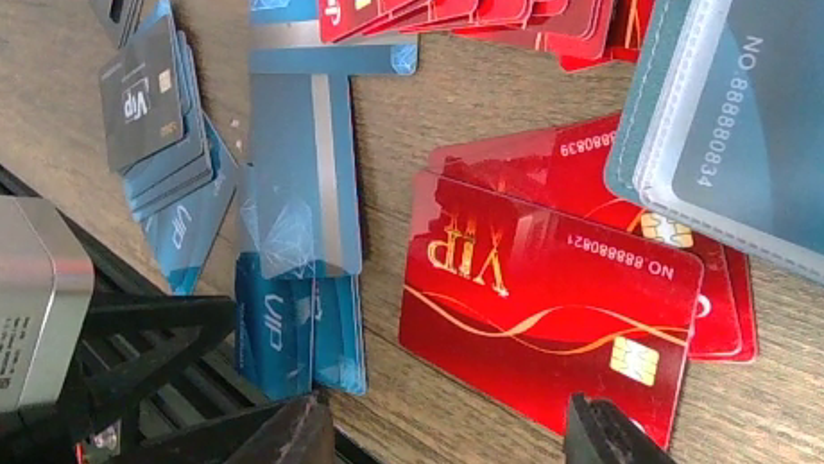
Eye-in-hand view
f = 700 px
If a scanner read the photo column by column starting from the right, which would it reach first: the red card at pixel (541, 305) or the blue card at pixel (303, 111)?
the red card
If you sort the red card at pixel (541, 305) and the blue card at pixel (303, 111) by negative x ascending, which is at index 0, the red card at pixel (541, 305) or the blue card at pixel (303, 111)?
the red card
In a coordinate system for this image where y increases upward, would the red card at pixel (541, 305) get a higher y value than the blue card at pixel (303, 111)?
no
